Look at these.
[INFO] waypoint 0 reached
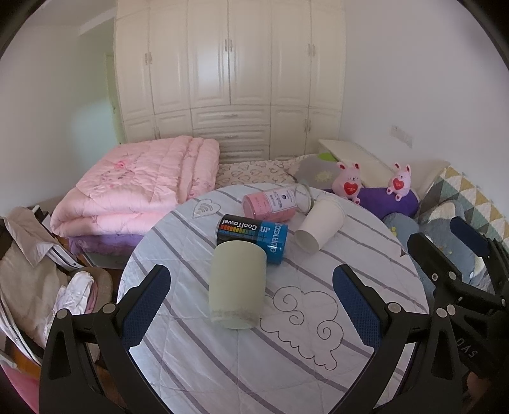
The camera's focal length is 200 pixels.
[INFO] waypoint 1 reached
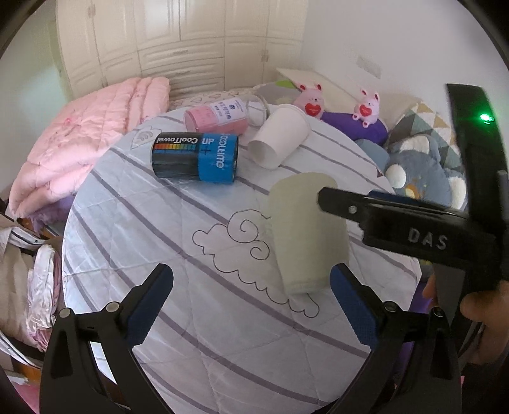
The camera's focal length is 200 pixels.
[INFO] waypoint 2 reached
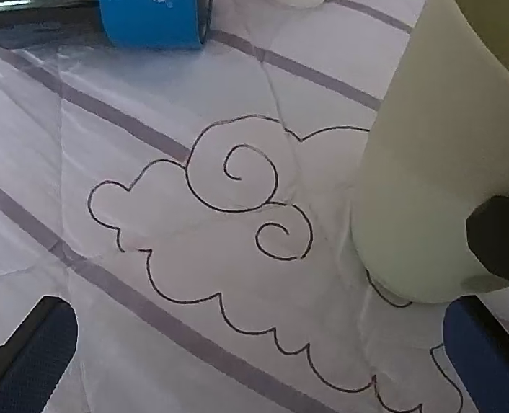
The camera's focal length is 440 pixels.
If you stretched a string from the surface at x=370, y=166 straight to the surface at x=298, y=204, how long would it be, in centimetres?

4.8

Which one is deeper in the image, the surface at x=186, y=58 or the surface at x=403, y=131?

surface at x=186, y=58

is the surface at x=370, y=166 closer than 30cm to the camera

Yes

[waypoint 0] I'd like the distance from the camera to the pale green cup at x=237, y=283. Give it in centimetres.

21.6

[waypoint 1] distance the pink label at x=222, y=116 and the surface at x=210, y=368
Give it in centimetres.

31.1

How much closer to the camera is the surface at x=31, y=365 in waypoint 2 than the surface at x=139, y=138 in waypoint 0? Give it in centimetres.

169.6

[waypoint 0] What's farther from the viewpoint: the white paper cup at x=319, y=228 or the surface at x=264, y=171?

surface at x=264, y=171

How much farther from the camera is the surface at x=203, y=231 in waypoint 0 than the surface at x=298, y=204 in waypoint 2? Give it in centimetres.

20.3

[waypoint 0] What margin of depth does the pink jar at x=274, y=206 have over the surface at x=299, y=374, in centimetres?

18.3

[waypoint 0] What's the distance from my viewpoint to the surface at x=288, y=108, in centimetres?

173.8

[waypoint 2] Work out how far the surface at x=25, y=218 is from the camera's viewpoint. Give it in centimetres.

16.1

